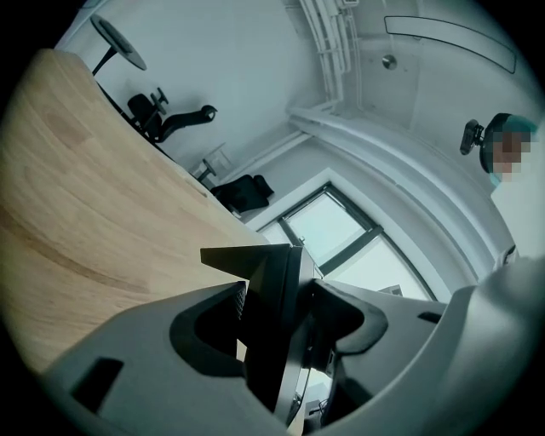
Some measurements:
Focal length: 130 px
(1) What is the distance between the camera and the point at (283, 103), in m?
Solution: 1.625 m.
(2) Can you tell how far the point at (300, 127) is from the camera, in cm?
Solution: 173.0 cm.
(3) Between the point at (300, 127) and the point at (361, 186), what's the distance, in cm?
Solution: 128.5 cm.
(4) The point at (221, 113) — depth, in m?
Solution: 1.376 m.
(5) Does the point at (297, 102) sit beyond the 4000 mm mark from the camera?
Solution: No.
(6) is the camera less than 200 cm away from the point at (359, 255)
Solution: Yes.
